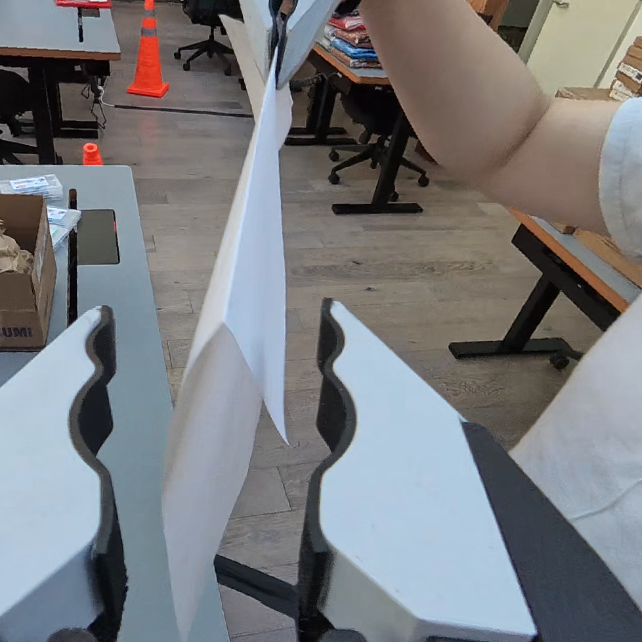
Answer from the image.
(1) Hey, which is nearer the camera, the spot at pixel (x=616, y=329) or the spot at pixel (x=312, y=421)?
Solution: spot at pixel (x=616, y=329)
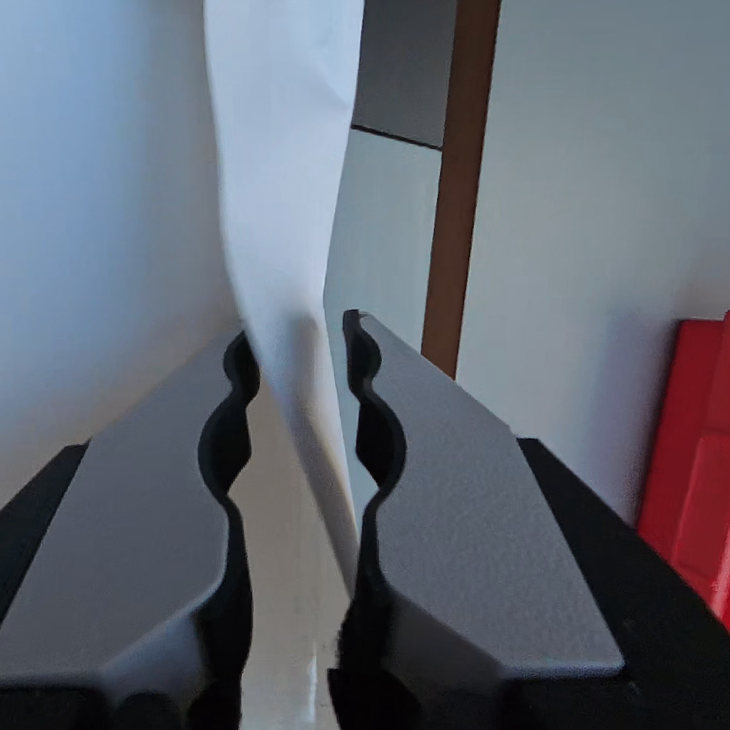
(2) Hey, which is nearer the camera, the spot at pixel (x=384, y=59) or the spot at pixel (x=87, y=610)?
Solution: spot at pixel (x=87, y=610)
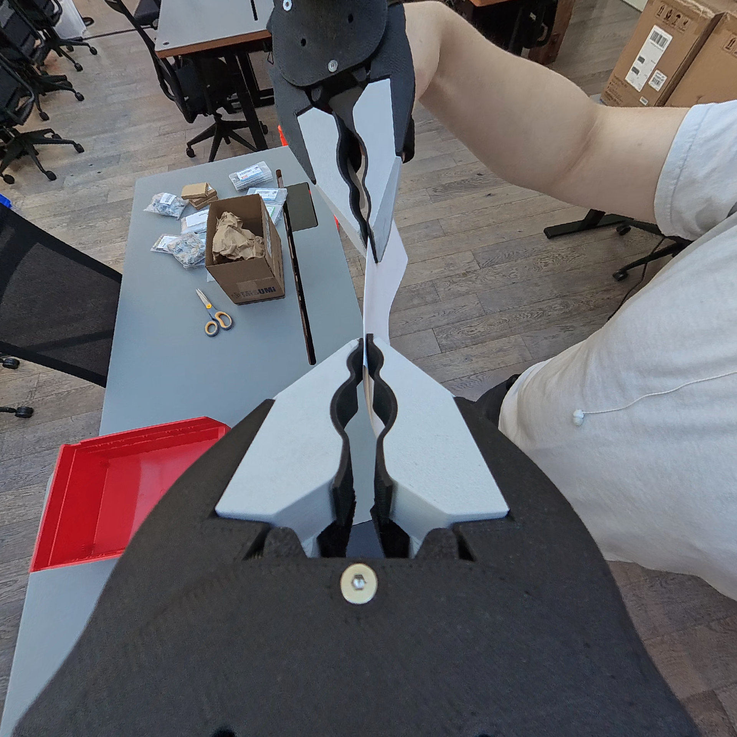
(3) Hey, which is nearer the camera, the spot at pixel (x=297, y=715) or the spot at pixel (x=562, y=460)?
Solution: spot at pixel (x=297, y=715)
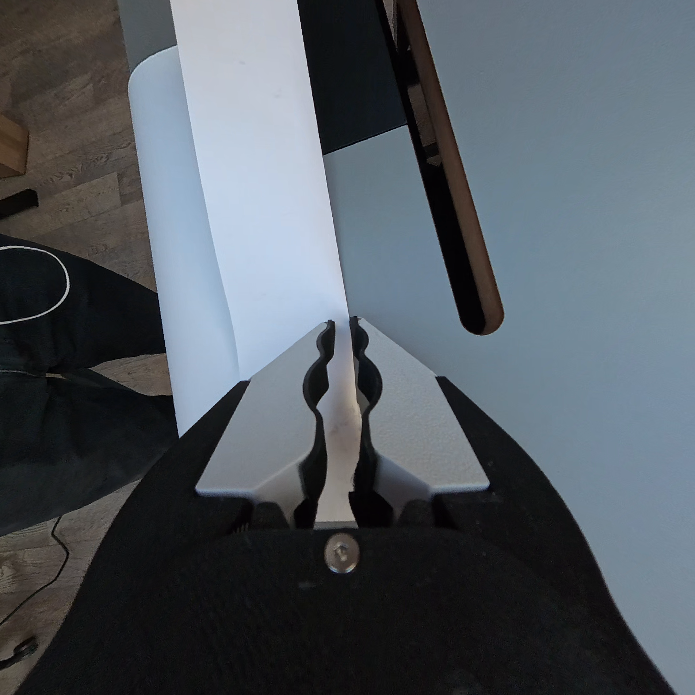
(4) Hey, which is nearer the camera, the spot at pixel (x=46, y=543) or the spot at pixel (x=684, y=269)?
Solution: spot at pixel (x=684, y=269)
